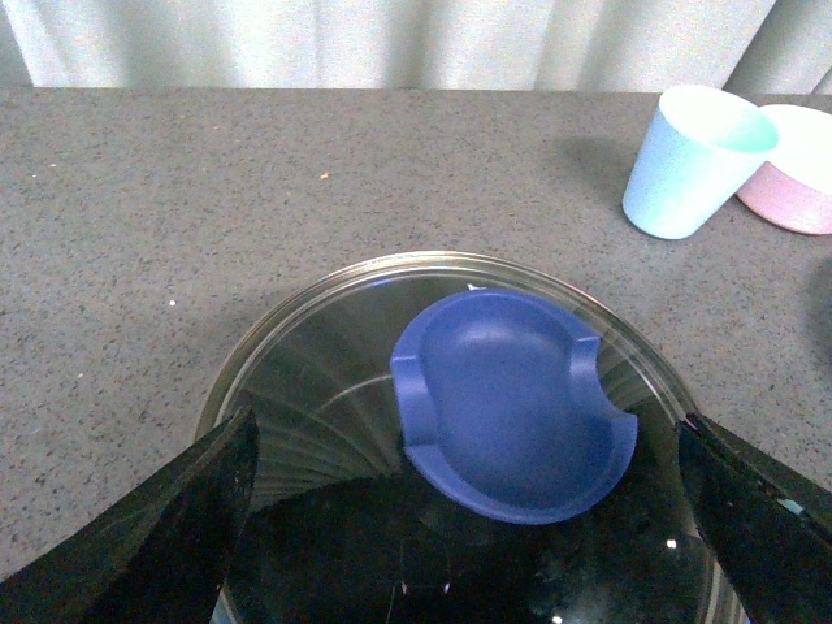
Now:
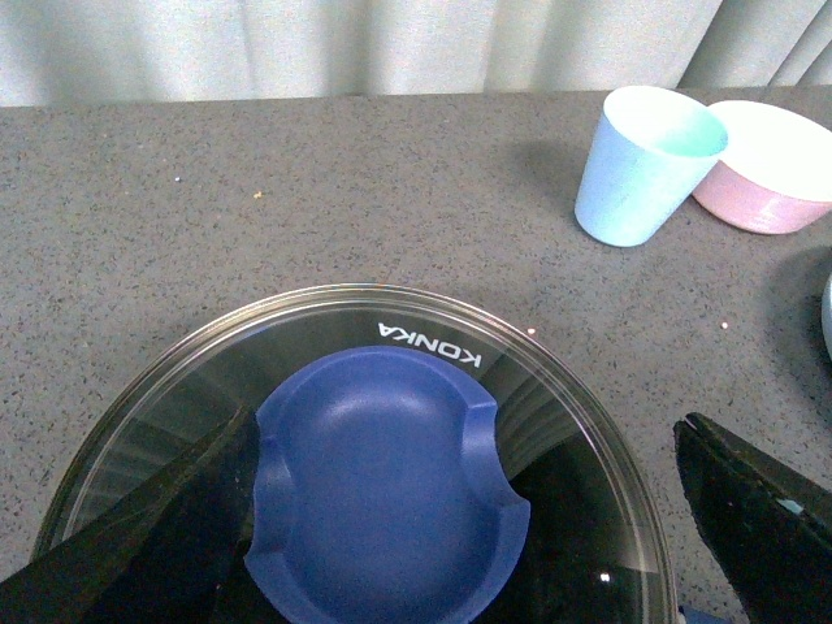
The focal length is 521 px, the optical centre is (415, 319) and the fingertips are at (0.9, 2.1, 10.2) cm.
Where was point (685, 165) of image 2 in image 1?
[737, 161]
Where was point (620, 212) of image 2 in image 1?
[669, 205]
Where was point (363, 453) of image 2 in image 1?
[485, 374]
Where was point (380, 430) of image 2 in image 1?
[498, 357]
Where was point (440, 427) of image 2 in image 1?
[548, 356]
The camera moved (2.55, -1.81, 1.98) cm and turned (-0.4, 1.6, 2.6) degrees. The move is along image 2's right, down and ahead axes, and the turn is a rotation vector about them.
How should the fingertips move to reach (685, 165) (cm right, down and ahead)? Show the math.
Same point in image 1: (737, 161)
Lens distortion: small
With the camera's turn undone = (737, 161) rotated by (0.4, -1.6, -2.6) degrees = (711, 146)
Disparity in x = 711 - 685 = 26 px
Pixels from centre = 711 - 415 = 296 px
Depth = (focal length * move right - pixels from centre * move ahead) / disparity = (521 * 2.55 - 296 * 1.98) / 26 = (1328.55 - 586.08) / 26 = 742.47 / 26 = 28.6 cm
Right of the camera ~ 15.0 cm
Down from the camera ~ -8.6 cm
Offset = (right, down, depth) - fingertips = (15.0, -8.6, 28.6) - (0.9, 2.1, 10.2) = (14.1, -10.7, 18.4) cm
Between the fingers? no
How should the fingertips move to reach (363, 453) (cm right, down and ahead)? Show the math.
Same point in image 1: (485, 374)
Lens distortion: small
With the camera's turn undone = (485, 374) rotated by (0.4, -1.6, -2.6) degrees = (473, 367)
Disparity in x = 473 - 363 = 110 px
Pixels from centre = 473 - 415 = 58 px
Depth = (focal length * move right - pixels from centre * move ahead) / disparity = (521 * 2.55 - 58 * 1.98) / 110 = (1328.55 - 114.84) / 110 = 1213.71 / 110 = 11.0 cm
Right of the camera = (x - centre x) * depth / focal length = (363 - 415) * 11.0 / 521 = -1.1 cm
Down from the camera = (y - centre y) * depth / focal length = (453 - 319) * 11.0 / 521 = 2.8 cm
Offset = (right, down, depth) - fingertips = (-1.1, 2.8, 11.0) - (0.9, 2.1, 10.2) = (-2.0, 0.7, 0.8) cm
Between the fingers? maybe
